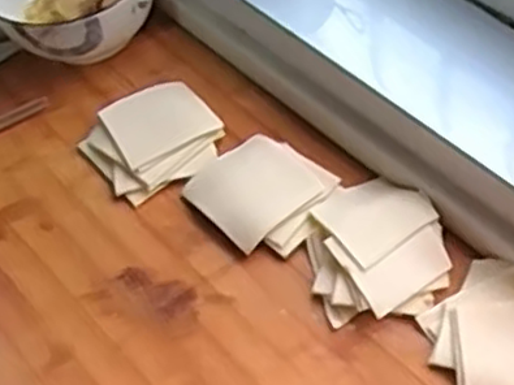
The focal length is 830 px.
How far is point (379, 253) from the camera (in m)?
0.50
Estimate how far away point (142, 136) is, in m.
0.56
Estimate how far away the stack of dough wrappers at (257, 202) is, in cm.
54.2
